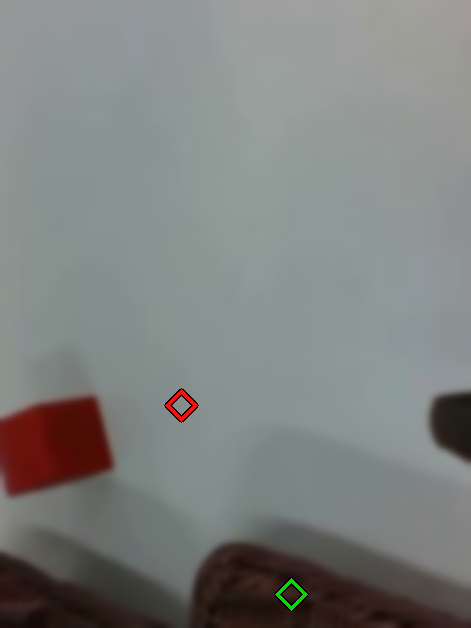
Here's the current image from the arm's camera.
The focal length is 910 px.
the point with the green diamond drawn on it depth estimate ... 0.424 m
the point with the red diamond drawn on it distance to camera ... 0.539 m
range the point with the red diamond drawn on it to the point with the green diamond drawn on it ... 0.150 m
